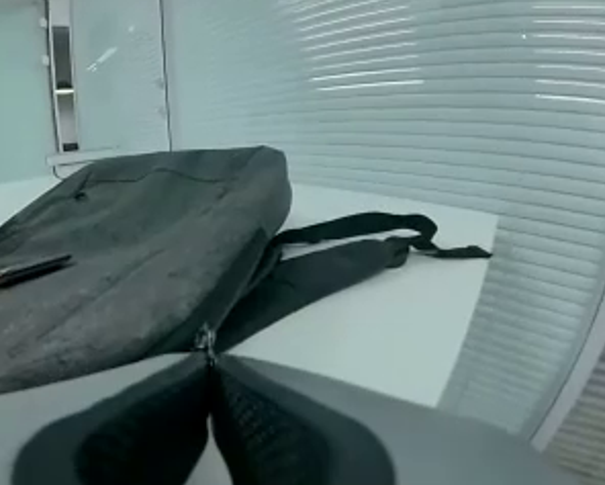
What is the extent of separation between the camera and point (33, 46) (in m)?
1.572

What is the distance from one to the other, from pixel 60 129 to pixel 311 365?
2.872 m

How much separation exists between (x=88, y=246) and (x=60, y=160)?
2.668 feet

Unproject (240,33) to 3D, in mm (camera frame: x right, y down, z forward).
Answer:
(-126, -497, 629)

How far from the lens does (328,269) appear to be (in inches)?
10.20

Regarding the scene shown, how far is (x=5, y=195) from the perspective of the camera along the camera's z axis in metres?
0.529

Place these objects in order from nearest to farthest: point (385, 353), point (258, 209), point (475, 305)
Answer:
point (385, 353), point (258, 209), point (475, 305)

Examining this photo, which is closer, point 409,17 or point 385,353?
point 385,353

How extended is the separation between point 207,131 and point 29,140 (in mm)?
2224

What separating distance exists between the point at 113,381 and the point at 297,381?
0.181 feet

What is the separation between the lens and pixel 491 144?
0.440 metres

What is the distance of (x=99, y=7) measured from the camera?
99.1 centimetres

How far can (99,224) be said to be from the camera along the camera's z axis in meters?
0.240

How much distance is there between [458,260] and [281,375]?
10.25 inches

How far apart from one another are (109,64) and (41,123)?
4.951ft

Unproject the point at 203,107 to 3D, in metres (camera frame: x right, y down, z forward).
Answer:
(-0.265, -0.379, 0.778)

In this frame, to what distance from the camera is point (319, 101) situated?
1.903 feet

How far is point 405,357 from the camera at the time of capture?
17.9 centimetres

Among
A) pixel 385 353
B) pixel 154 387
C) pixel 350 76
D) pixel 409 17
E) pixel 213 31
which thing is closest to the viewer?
pixel 154 387

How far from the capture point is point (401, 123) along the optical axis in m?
0.509

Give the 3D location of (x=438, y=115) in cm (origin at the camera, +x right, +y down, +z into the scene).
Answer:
(22.4, -19.3, 47.1)

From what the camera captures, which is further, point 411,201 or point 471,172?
point 411,201

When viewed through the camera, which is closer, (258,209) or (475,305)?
(258,209)
